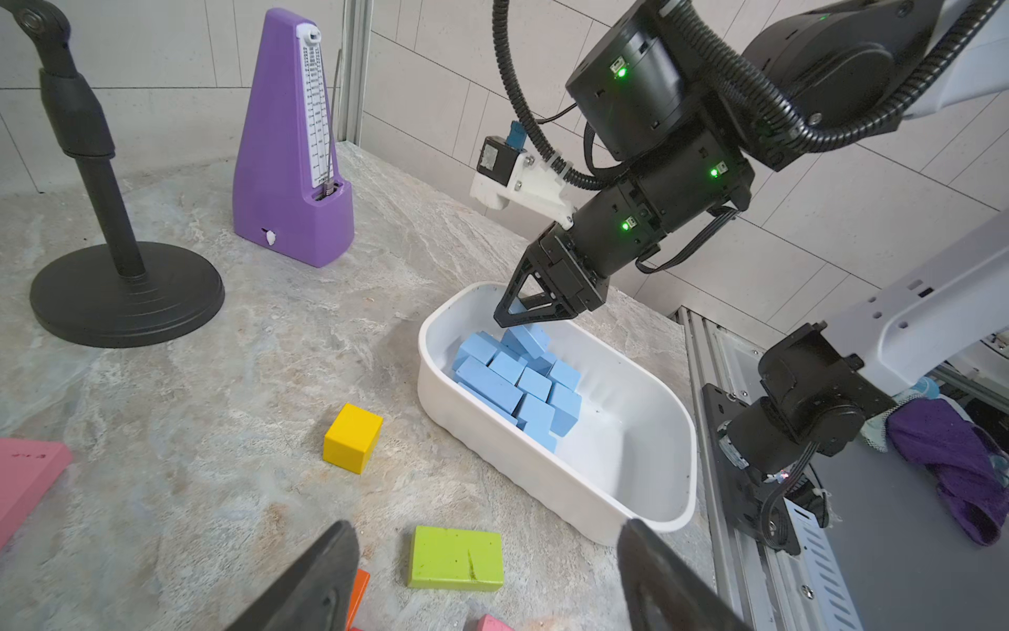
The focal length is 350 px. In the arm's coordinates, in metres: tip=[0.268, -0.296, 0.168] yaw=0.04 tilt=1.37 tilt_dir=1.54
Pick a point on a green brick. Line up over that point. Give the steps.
Green brick: at (455, 556)
Spot straight below the gripper: below the picture
Error right in the picture ≈ 0.022 m
Error up in the picture ≈ 0.046 m
Picture right, in the arm's axes = (cos(yaw), sin(yaw)) = (cos(0.04), sin(0.04)) = (0.999, 0.040)
Picture up, in the arm's axes = (-sin(yaw), cos(yaw)) = (-0.040, 0.999)
Move = error right * picture right + error up * picture up = 0.022 * (0.999, 0.040) + 0.046 * (-0.040, 0.999) = (0.020, 0.047) m
Target = tip + move = (0.268, -0.296) + (0.020, 0.047) = (0.288, -0.249) m
Distance to move = sqrt(0.020^2 + 0.047^2) = 0.051 m
Lined up before the move (within 0.02 m)? 0.051 >= 0.02, so no
